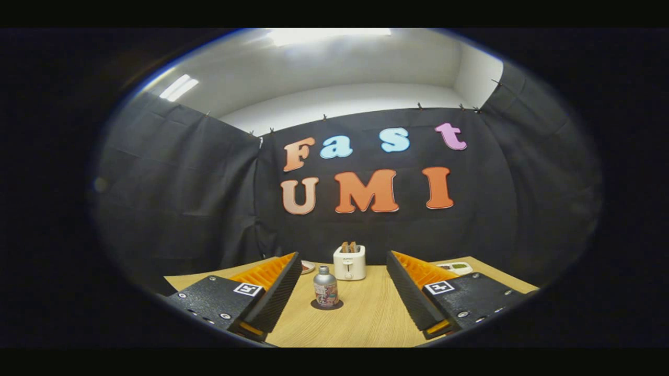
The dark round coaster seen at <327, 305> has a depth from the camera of 42.7 centimeters.
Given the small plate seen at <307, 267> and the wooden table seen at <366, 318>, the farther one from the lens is the small plate.
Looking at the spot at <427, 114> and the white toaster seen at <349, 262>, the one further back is the spot at <427, 114>.
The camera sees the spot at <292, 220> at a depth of 112.5 centimeters.
